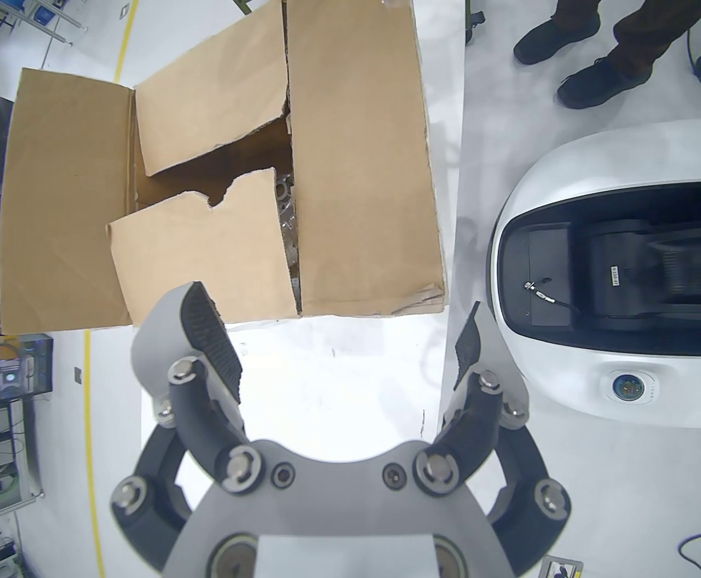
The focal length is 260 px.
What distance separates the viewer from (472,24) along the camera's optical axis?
2.843ft

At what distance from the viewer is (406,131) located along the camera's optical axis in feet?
0.433

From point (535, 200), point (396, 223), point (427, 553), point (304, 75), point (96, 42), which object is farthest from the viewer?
point (96, 42)

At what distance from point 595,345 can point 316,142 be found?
0.619 m

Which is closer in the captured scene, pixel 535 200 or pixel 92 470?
pixel 535 200

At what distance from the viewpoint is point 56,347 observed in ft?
6.382

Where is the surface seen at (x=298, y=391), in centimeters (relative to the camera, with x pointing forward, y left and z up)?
(39.6, 6.5, -15.3)

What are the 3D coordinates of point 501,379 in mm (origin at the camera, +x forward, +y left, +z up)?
(86, -54, -30)

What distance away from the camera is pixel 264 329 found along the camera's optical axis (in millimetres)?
424

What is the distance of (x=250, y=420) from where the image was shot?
0.429 metres

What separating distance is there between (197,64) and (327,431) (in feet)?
1.590

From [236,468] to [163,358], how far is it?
0.149ft

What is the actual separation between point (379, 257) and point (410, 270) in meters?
0.020

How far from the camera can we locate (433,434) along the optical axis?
0.321m

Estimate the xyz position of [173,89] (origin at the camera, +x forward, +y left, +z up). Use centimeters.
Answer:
(28.4, 19.4, 23.3)

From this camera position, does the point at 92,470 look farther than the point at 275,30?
Yes

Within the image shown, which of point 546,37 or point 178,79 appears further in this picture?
point 546,37

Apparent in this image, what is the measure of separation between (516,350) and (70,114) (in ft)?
2.708

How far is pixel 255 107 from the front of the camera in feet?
0.807

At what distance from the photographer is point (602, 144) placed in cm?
47.4

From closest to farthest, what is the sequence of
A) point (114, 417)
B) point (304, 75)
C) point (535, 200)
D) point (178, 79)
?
point (304, 75), point (178, 79), point (535, 200), point (114, 417)

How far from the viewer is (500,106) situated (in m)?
0.828

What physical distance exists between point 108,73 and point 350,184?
3.005 metres
